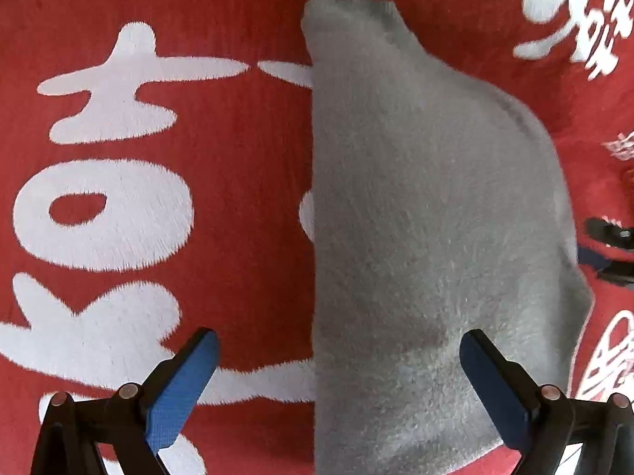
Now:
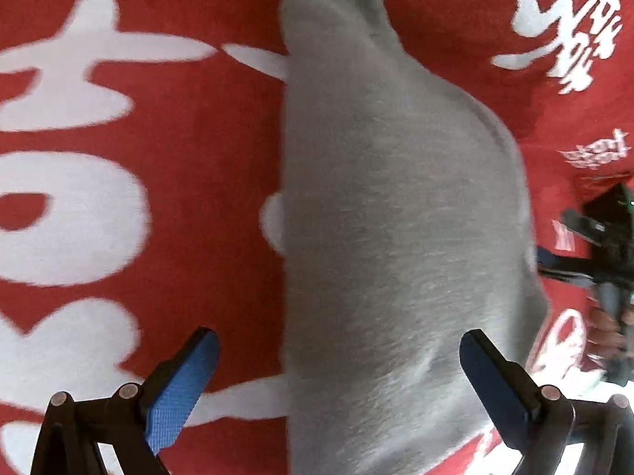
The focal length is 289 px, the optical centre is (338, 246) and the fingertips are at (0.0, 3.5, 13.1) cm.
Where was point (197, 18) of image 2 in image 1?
[229, 40]
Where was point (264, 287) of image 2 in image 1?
[299, 274]
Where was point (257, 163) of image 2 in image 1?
[292, 163]
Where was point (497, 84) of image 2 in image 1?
[523, 76]
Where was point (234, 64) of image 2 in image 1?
[268, 78]
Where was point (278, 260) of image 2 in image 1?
[312, 250]
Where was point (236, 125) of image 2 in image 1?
[270, 131]
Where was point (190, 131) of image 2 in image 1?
[229, 138]
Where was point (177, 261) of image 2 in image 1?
[219, 250]
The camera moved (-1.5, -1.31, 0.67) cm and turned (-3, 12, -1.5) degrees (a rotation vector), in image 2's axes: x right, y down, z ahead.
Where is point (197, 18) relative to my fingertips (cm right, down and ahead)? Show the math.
In image 1: (229, 40)
Lens distortion: too large to triangulate
Estimated depth ~ 11.8 cm
Right of the camera ~ -8.5 cm
Down from the camera ~ -13.8 cm
Offset = (right, down, depth) - fingertips = (-8.5, -13.8, 11.8) - (0.0, 3.5, 13.1) = (-8.5, -17.3, -1.3) cm
Between the fingers? no
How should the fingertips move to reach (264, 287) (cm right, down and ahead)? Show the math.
In image 1: (299, 274)
Lens distortion: too large to triangulate
Estimated depth ~ 13.3 cm
Right of the camera = (x - centre x) * depth / focal length = (264 - 338) * 13.3 / 289 = -3.4 cm
Down from the camera = (y - centre y) * depth / focal length = (287 - 246) * 13.3 / 289 = 1.9 cm
Offset = (right, down, depth) - fingertips = (-3.4, 1.9, 13.3) - (0.0, 3.5, 13.1) = (-3.4, -1.6, 0.2) cm
Between the fingers? maybe
